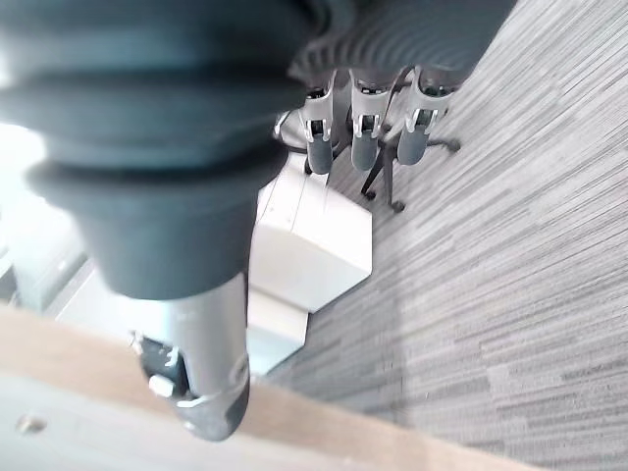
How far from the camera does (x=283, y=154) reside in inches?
2.51

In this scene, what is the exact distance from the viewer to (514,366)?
79.9 centimetres

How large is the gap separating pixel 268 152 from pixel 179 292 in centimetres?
3.5

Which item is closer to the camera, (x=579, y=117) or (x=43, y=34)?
(x=43, y=34)

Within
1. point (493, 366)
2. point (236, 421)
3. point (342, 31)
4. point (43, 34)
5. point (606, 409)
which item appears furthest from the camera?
point (493, 366)

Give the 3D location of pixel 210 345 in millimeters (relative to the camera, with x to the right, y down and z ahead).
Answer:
(-22, 24, 77)

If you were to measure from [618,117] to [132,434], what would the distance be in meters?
1.232

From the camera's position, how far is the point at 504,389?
31.34 inches

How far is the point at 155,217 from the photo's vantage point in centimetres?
5.4

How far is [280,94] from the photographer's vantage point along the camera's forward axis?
2.13 inches

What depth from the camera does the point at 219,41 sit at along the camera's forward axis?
4.4 cm

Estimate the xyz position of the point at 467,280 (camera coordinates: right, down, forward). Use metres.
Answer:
(0.535, 0.094, 0.988)

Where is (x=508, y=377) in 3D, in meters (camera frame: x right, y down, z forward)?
(0.539, 0.327, 0.800)

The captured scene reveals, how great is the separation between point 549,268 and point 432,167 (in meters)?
0.632

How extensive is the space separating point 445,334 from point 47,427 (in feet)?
3.359

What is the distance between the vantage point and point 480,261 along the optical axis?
0.976 m

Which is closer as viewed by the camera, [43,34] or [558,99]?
[43,34]

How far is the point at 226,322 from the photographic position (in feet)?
0.250

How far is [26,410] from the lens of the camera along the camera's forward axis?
0.153 meters

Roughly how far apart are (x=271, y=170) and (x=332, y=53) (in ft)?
0.099

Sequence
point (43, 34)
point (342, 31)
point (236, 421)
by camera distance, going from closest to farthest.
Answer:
1. point (43, 34)
2. point (342, 31)
3. point (236, 421)

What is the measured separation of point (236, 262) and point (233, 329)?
2.0 cm

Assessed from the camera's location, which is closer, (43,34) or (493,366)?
(43,34)
